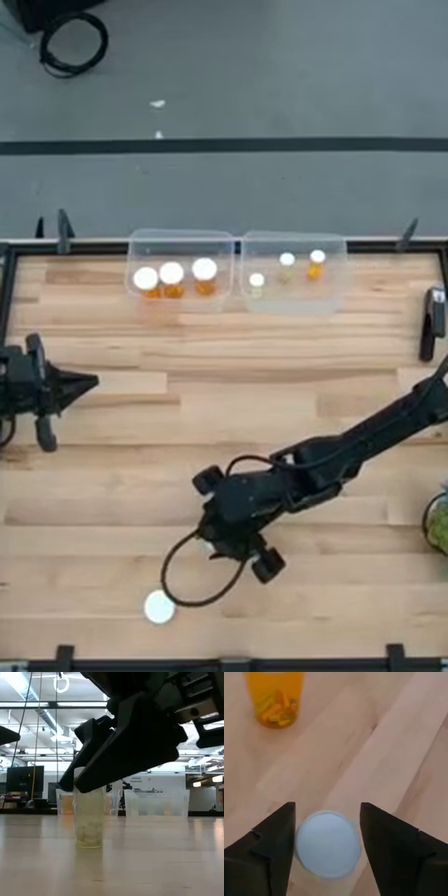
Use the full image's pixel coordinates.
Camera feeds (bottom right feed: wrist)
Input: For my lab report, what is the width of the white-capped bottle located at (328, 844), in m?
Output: 0.025 meters
